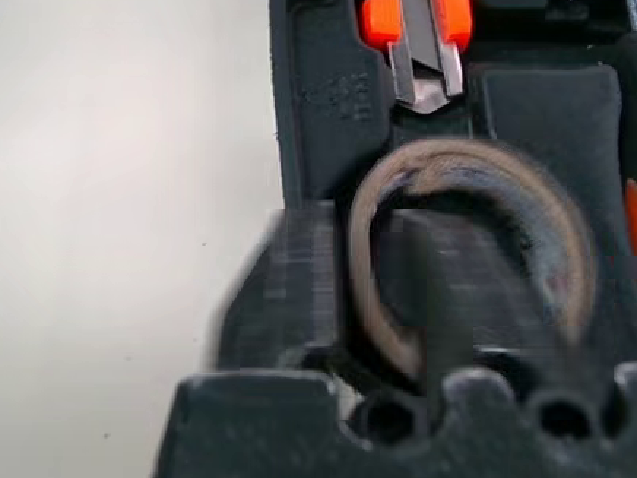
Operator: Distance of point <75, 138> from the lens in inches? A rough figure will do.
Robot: 6 inches
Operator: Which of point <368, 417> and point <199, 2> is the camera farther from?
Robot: point <199, 2>
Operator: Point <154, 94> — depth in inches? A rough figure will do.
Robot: 6 inches
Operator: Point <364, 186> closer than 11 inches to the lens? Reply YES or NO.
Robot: YES
